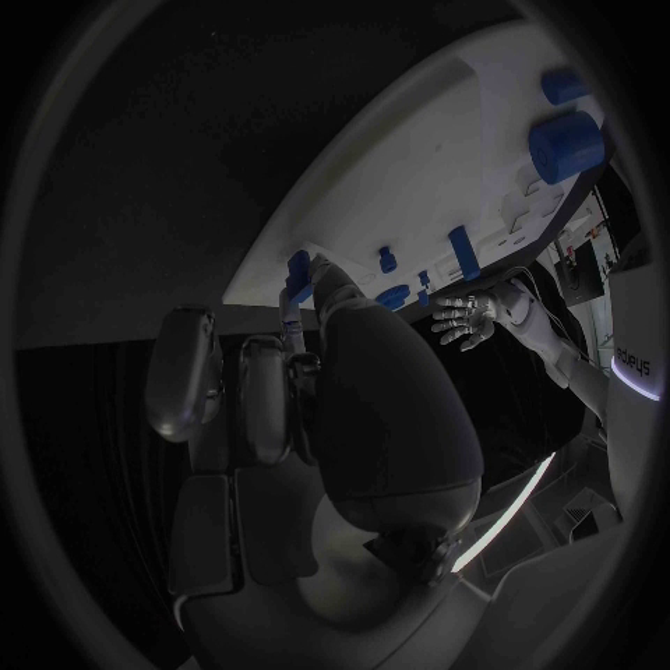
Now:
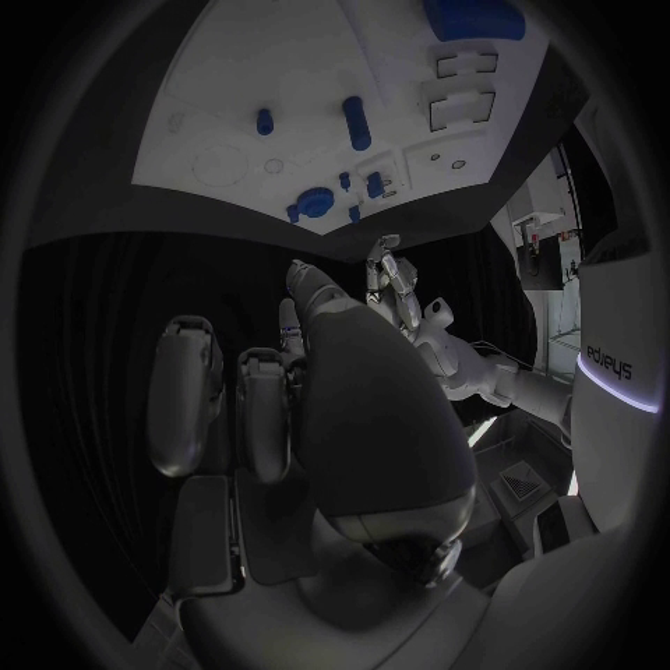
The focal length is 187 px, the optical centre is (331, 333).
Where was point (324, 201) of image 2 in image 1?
[401, 297]
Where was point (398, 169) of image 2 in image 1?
hidden
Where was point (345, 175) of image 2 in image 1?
[424, 273]
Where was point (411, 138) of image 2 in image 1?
[485, 234]
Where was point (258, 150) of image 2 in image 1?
[358, 268]
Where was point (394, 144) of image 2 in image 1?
[471, 241]
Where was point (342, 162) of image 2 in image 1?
[425, 264]
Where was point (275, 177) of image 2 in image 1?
[364, 286]
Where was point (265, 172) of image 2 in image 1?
[357, 283]
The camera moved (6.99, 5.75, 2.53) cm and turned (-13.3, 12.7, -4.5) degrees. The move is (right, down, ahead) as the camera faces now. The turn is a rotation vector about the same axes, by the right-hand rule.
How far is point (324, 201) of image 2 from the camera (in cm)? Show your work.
In image 1: (401, 297)
Lens distortion: too large to triangulate
Estimated depth ≈ 26.9 cm
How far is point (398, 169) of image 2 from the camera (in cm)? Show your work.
In image 1: hidden, so can't triangulate
Estimated depth ≈ 22.1 cm
